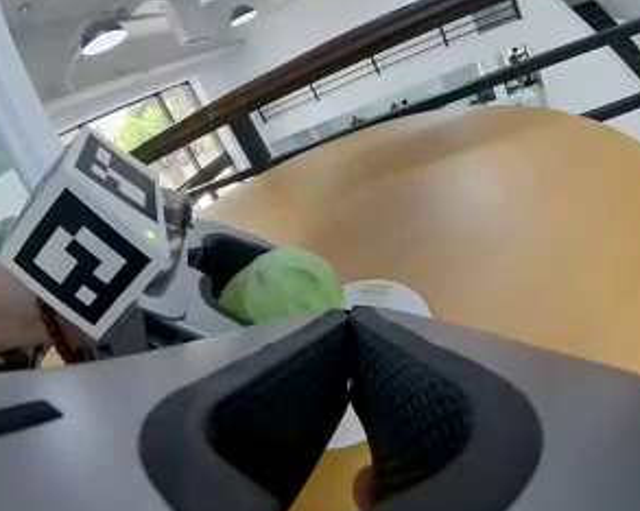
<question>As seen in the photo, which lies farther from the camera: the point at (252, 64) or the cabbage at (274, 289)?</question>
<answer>Probably the point at (252, 64).</answer>
